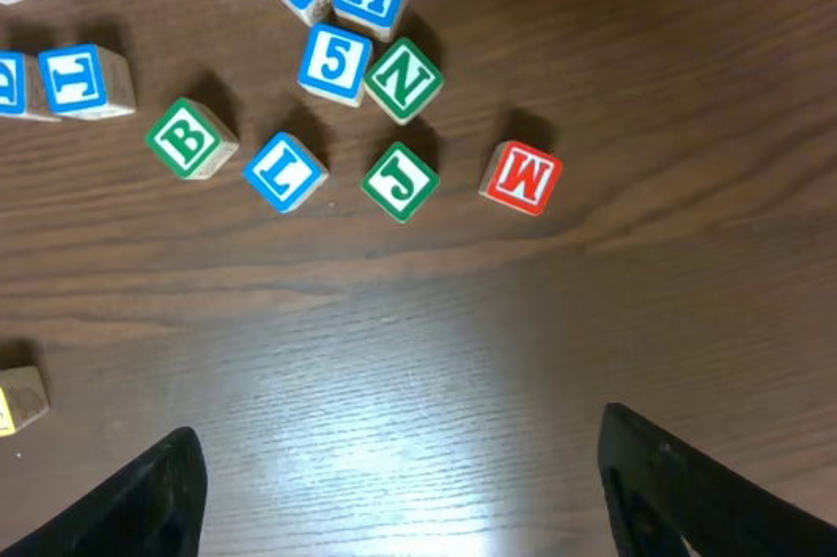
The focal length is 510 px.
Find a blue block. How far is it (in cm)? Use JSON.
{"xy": [283, 172], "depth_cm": 25.9}
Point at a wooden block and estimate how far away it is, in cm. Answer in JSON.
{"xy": [3, 402], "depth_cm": 28.7}
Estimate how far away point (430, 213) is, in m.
0.291
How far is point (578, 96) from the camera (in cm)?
27.7
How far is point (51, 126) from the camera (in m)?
0.288
